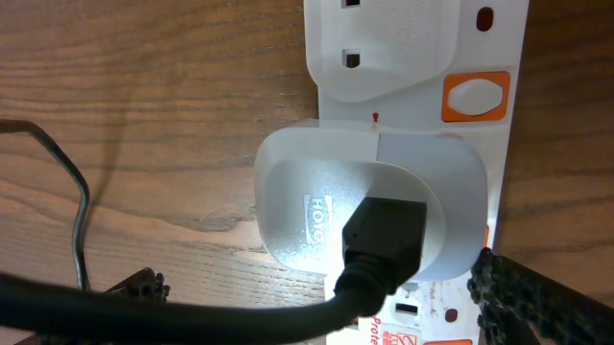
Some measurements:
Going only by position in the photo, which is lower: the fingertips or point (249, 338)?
Point (249, 338).
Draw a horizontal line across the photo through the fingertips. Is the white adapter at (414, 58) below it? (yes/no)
No.
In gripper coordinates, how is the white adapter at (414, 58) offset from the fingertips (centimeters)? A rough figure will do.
Right: 3 centimetres, then up: 6 centimetres, then forward: 3 centimetres.
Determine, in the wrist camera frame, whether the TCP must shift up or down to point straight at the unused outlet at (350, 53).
Up.
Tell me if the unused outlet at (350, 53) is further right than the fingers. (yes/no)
Yes.
